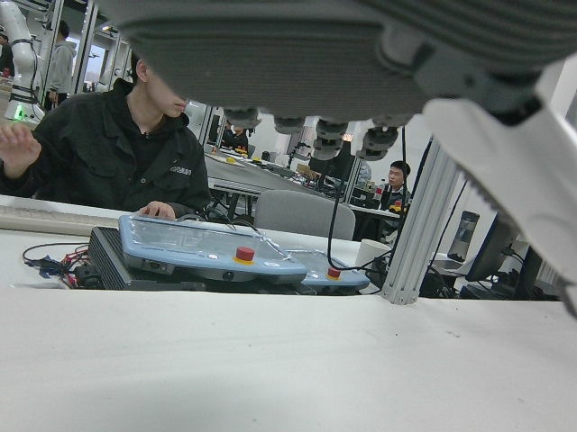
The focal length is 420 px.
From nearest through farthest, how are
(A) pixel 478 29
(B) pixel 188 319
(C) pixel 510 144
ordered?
(A) pixel 478 29 → (C) pixel 510 144 → (B) pixel 188 319

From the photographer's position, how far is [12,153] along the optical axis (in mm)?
958

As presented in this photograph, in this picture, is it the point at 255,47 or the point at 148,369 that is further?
the point at 148,369

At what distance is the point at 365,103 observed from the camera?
0.319 feet

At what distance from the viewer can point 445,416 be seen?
411mm

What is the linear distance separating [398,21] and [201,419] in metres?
0.319

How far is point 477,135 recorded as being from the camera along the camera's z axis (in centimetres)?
8.9

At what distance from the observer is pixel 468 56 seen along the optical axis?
7.2cm

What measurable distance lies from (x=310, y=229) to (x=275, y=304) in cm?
97.4

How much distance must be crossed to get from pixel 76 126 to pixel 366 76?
1.228 meters

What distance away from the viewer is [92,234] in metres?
0.736

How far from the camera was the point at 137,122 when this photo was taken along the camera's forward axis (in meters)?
1.205

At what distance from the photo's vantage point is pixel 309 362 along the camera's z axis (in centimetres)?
44.4

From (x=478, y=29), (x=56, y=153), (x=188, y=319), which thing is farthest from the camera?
(x=56, y=153)

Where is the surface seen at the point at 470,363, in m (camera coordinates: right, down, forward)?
(0.240, 0.199, 0.555)

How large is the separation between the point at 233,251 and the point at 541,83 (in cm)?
63.8

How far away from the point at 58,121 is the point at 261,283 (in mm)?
851

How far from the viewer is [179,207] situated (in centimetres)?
121.1

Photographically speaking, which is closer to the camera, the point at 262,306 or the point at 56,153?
the point at 262,306

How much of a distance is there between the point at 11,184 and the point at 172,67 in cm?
112.8

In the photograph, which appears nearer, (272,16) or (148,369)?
(272,16)

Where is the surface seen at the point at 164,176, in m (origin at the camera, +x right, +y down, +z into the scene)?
(-0.381, -0.115, 1.268)

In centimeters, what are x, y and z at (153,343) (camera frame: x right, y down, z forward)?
(-13.0, 12.3, 39.7)
